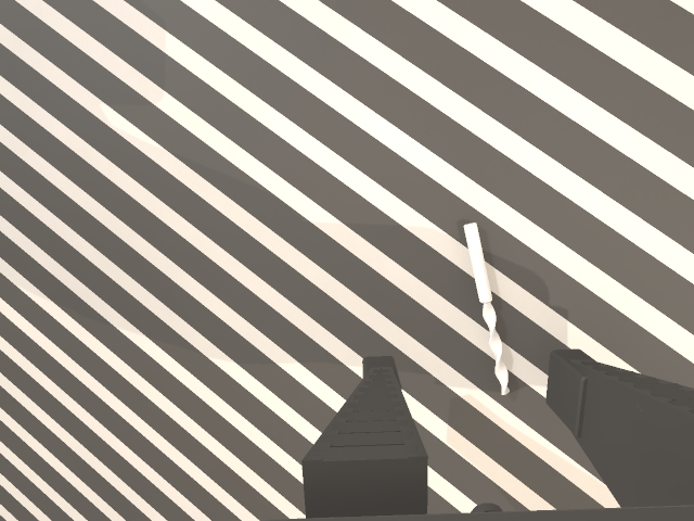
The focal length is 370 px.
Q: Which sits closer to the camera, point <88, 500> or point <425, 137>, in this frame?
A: Point <425, 137>.
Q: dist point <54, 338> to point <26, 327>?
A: ~0.6 in.
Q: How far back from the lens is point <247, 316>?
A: ~5.6 in.
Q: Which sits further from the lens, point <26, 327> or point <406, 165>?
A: Point <26, 327>.
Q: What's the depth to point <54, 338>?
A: ~6.5 in.
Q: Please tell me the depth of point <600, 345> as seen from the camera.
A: ~4.5 in.
